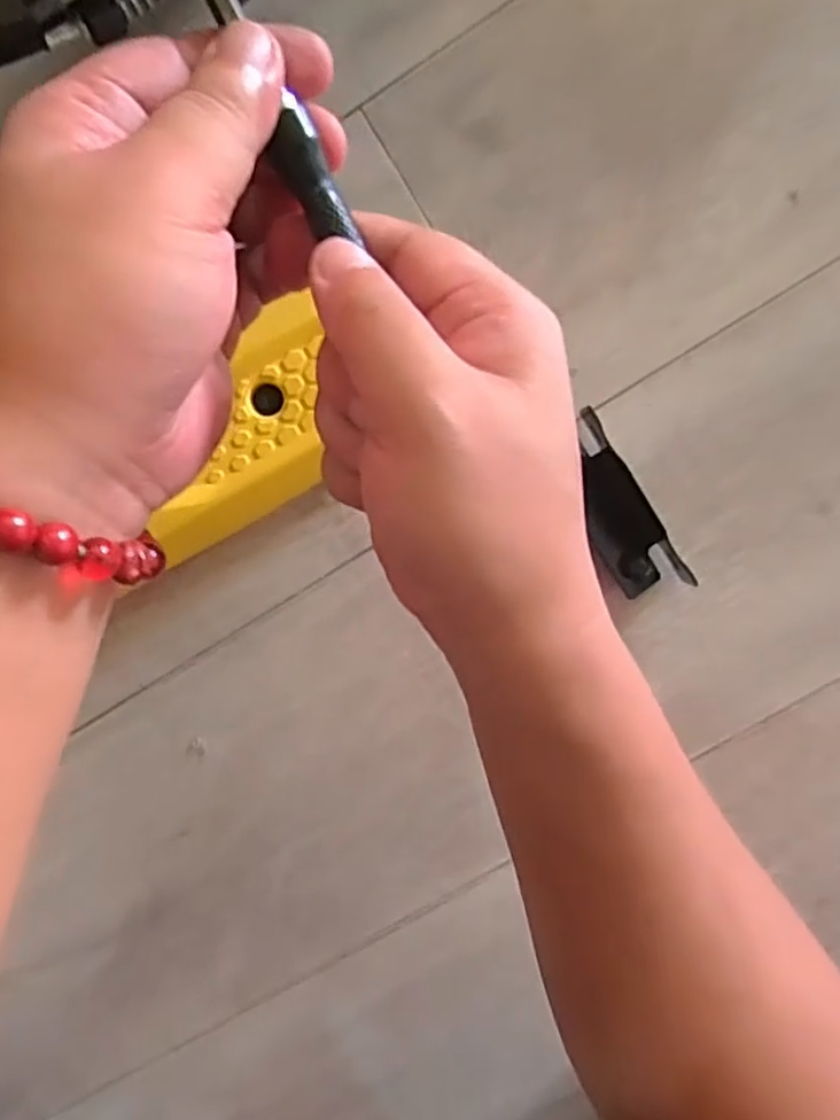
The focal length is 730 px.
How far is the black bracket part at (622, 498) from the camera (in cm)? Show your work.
Edge pixels: (585, 407), (694, 587)
Real size ≈ 11.3 cm
Size in the image = sqrt((694 - 585)^2 + (587 - 407)^2) = 210 px
Distance = focal length * real size / size in the image = 730 * 11.3 / 210 = 39.3 cm
